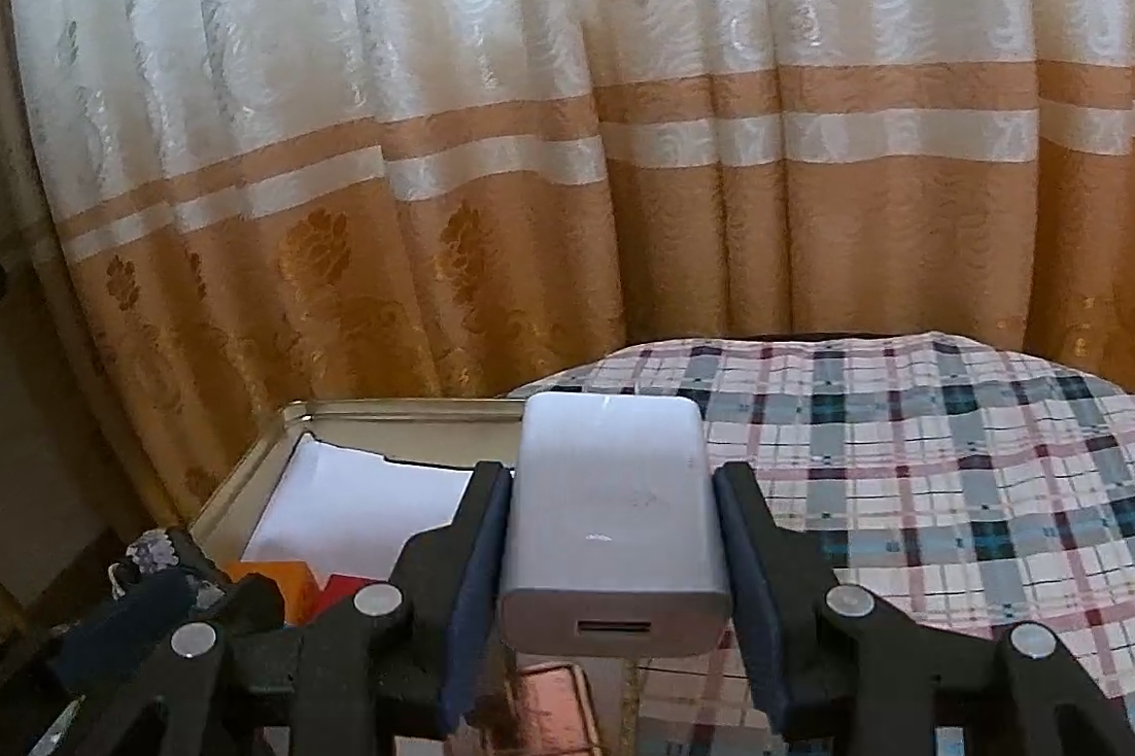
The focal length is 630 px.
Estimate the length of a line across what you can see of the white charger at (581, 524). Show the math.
Physical span ≈ 3.7 cm
Opposite edges: (508, 522), (719, 529)
Span in pixels = sqrt((719 - 508)^2 + (529 - 522)^2) = 211 px
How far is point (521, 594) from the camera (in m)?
0.10
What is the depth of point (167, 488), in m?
0.84
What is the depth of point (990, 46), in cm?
32.1
